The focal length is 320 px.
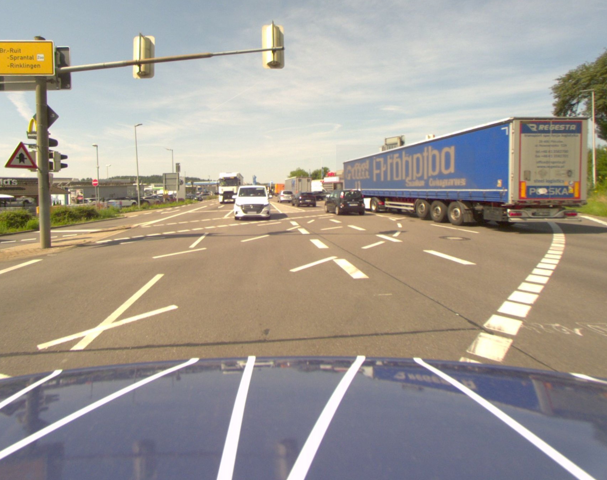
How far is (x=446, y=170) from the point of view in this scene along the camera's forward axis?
15.1 meters

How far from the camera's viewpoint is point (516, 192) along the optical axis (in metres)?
11.8

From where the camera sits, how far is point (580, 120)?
11.2 m

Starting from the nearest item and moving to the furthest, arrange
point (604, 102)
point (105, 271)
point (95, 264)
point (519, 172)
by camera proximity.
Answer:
point (105, 271) < point (95, 264) < point (519, 172) < point (604, 102)

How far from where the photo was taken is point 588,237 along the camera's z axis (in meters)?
12.8

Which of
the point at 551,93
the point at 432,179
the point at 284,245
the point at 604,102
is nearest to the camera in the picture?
the point at 284,245

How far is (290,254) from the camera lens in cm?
873

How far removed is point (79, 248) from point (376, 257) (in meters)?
8.65

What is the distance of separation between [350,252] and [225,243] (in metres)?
4.02

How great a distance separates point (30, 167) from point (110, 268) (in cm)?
429

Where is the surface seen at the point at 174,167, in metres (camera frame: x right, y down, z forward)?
(-19.74, -10.82, 45.71)

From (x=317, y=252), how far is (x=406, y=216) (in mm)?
13468

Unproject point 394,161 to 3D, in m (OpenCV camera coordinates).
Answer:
(5.18, -4.75, 19.77)

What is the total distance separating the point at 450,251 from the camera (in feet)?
32.0

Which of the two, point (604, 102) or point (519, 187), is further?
point (604, 102)

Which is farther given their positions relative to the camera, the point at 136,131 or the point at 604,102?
the point at 604,102

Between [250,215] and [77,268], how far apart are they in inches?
384

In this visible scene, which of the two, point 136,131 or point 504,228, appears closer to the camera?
point 504,228

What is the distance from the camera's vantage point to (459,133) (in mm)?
14025

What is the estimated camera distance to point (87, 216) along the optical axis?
1805cm

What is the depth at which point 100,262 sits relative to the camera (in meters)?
7.67

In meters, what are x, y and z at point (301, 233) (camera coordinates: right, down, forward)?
(-0.18, -0.26, 12.46)

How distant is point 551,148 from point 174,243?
40.0 ft
